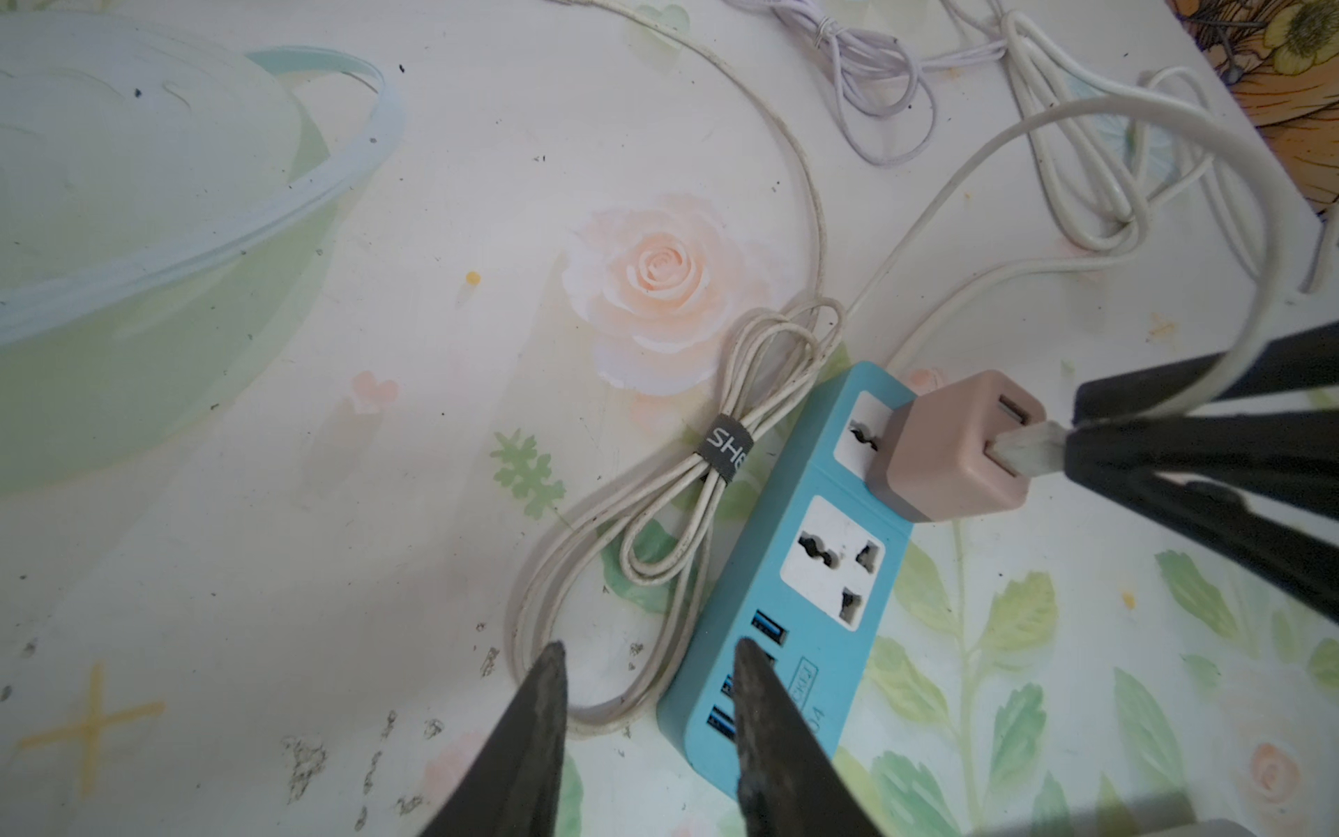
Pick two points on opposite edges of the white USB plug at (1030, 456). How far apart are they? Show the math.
Physical span ≈ 1.5 cm
Opposite edges: (1023, 426), (1036, 477)
Span in the image = √((1036 − 1023)² + (477 − 426)²) = 53 px
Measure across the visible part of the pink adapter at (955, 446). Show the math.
Physical span ≈ 4.3 cm
Opposite edges: (945, 386), (967, 516)
Span in the image = √((967 − 945)² + (516 − 386)²) = 132 px
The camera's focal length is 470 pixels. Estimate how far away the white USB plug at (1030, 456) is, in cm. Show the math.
Depth = focal length × physical span ÷ span in the image = 470 × 1.5 ÷ 53 = 13.3 cm
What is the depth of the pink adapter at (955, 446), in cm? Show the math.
Depth = focal length × physical span ÷ span in the image = 470 × 4.3 ÷ 132 = 15.3 cm
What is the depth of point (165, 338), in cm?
17.1
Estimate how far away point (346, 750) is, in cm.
14.9
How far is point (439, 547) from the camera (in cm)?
17.2
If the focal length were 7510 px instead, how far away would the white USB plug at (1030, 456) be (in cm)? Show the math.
Depth = focal length × physical span ÷ span in the image = 7510 × 1.5 ÷ 53 = 212.5 cm
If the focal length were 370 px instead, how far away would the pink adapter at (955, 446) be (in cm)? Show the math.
Depth = focal length × physical span ÷ span in the image = 370 × 4.3 ÷ 132 = 12.1 cm
